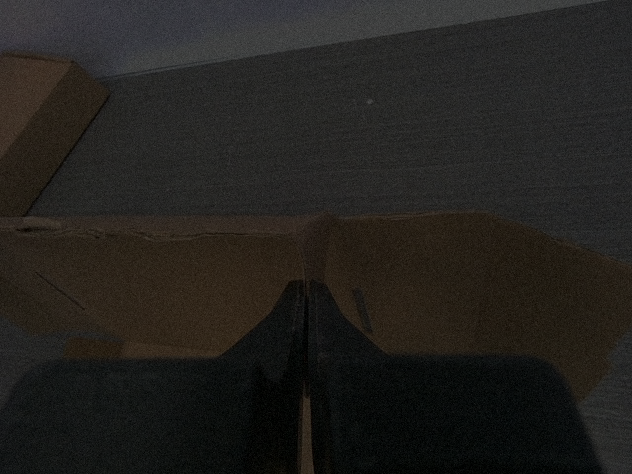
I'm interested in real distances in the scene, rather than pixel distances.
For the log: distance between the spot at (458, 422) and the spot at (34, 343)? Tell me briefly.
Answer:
Straight line: 52.1 centimeters.
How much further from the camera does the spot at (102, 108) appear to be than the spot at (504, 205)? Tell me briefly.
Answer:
Close to 23.3 centimeters.
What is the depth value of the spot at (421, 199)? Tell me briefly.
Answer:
37.2 centimeters or so.
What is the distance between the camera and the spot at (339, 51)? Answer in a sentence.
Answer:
It's 49.0 centimeters away.
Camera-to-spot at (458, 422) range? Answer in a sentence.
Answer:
The depth is 3.1 centimeters.
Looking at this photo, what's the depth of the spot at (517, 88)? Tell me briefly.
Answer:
Maybe 39.5 centimeters.
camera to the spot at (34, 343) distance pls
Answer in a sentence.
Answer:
I'd say 42.9 centimeters.
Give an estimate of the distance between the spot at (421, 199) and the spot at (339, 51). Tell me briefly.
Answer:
Close to 24.3 centimeters.
